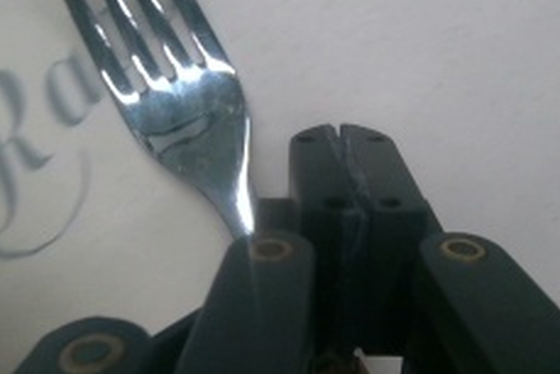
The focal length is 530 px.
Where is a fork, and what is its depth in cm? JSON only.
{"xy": [179, 106], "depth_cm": 10.8}
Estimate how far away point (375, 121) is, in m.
0.112
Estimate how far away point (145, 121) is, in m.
0.108
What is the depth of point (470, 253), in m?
0.079
